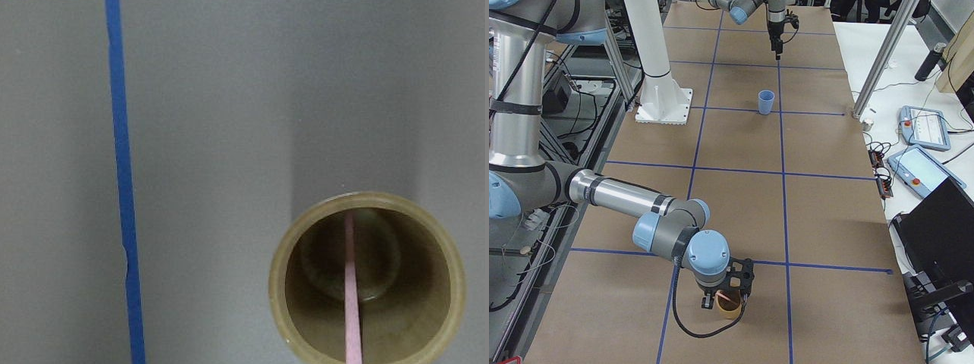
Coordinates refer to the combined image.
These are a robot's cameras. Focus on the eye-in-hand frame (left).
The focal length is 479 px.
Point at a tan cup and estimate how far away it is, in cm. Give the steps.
Position in the image: (281, 282)
Edge pixels: (270, 299), (463, 277)
Apparent span = sqrt((463 - 270)^2 + (299 - 277)^2) = 194 px
Actual span: about 8.3 cm
Depth = focal length * actual span / apparent span = 479 * 8.3 / 194 = 20.5 cm
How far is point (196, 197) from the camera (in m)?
0.327
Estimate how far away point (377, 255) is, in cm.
30.8
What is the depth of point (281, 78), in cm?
32.0
